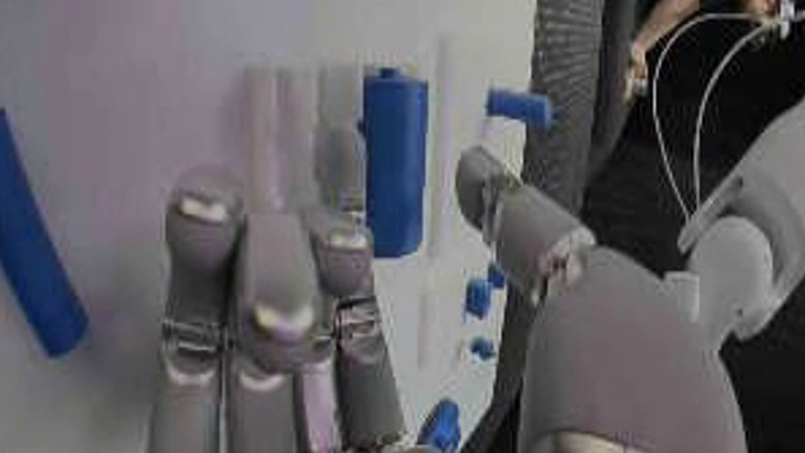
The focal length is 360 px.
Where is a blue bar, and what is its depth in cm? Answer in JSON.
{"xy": [394, 158], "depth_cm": 13.6}
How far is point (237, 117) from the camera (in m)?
0.107
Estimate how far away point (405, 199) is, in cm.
14.3
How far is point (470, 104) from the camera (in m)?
0.219
